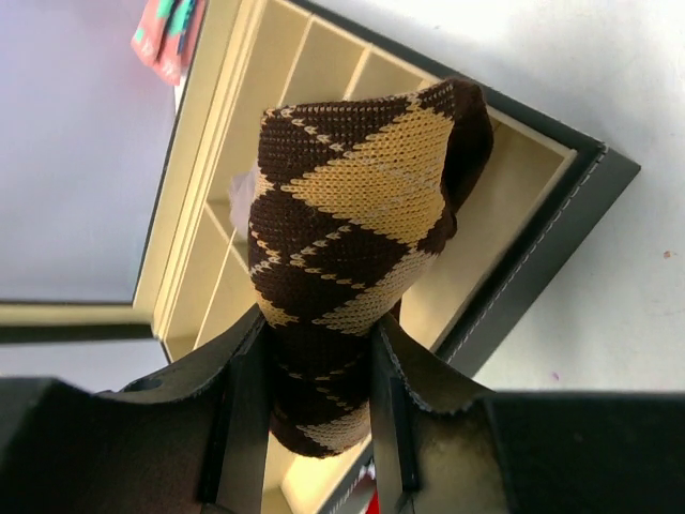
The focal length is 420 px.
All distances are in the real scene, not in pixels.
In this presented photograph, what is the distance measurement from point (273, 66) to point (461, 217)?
0.606ft

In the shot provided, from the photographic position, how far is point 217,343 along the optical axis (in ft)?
0.331

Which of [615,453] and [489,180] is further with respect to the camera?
[489,180]

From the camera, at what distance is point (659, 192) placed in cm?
15.8

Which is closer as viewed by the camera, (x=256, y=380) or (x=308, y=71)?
(x=256, y=380)

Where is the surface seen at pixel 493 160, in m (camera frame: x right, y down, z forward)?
(0.075, -0.049, 0.203)

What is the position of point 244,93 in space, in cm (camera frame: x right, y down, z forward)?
(-7.1, -12.2, 30.6)

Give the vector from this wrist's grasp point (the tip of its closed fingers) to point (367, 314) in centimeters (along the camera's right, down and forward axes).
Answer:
(1.3, -0.3, -3.5)

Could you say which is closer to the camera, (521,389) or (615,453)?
(615,453)

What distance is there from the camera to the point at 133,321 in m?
0.422

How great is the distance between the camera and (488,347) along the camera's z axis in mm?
195

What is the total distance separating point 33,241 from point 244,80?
0.801 ft

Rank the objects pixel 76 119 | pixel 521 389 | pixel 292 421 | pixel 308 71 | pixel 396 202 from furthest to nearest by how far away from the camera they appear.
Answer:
pixel 76 119
pixel 308 71
pixel 521 389
pixel 292 421
pixel 396 202

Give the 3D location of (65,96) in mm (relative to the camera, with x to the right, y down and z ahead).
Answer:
(-286, -169, 431)

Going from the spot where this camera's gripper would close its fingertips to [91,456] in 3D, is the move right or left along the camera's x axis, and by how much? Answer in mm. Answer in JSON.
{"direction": "left", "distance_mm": 20}

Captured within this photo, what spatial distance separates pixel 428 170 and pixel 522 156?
113 millimetres

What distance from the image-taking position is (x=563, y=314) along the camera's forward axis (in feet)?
0.600

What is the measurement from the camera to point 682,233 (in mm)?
152

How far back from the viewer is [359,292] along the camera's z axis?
4.31 inches

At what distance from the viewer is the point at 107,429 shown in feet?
0.148

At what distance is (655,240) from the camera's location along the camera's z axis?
6.24 inches

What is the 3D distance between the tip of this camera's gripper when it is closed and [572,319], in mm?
111

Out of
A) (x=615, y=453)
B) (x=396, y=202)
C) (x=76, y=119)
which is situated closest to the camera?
(x=615, y=453)

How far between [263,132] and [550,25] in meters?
0.160

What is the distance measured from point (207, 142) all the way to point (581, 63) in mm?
259

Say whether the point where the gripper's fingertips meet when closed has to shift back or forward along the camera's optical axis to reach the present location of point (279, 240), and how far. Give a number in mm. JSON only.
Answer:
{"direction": "back", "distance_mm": 43}

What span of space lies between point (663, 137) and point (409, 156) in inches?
4.85
